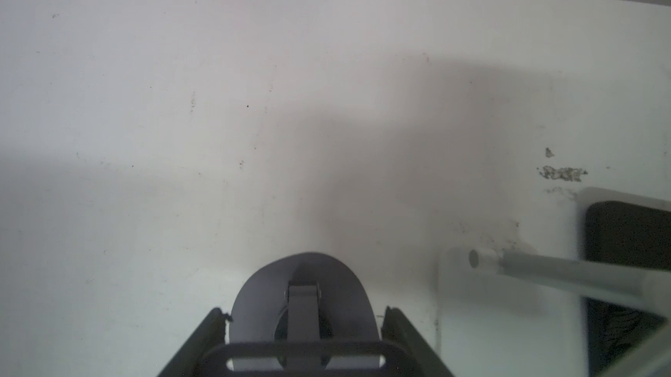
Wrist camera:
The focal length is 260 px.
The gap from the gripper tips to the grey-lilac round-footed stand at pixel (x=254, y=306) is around 0.067 m.
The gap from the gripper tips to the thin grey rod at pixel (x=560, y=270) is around 0.102 m.
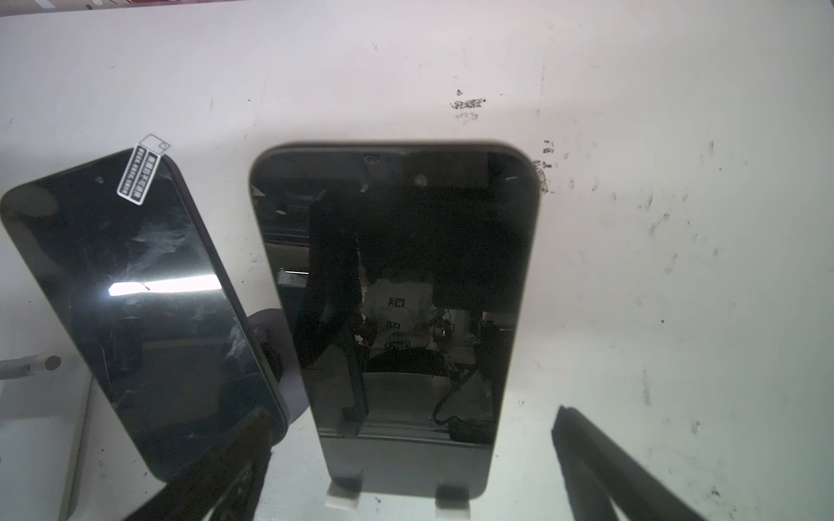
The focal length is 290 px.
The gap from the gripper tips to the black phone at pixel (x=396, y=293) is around 0.041 m.
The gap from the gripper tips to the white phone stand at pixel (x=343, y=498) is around 0.073 m.
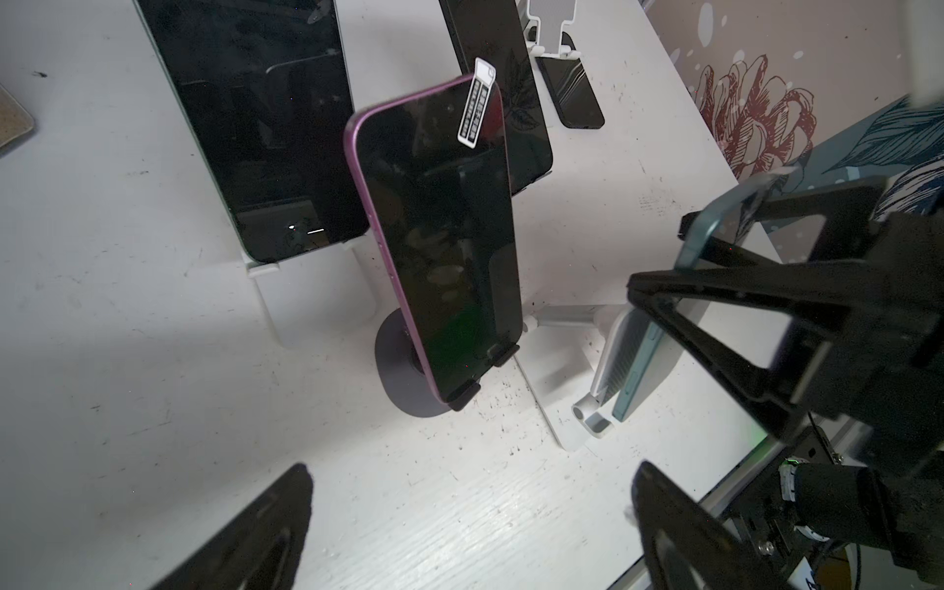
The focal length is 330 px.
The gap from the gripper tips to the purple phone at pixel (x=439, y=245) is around 0.086 m.
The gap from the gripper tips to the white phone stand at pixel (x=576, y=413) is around 0.171 m.
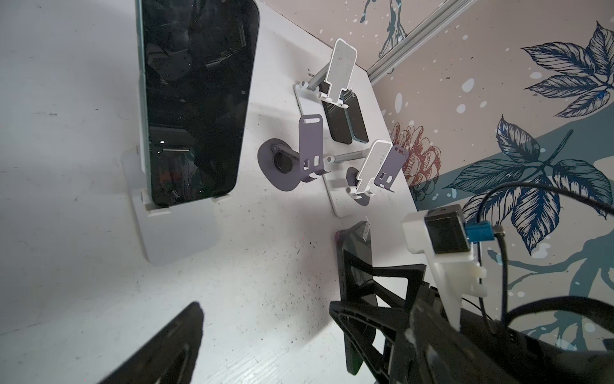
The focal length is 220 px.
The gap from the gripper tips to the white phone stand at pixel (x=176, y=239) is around 0.176 m.
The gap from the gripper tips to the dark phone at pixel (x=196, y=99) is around 0.141 m.
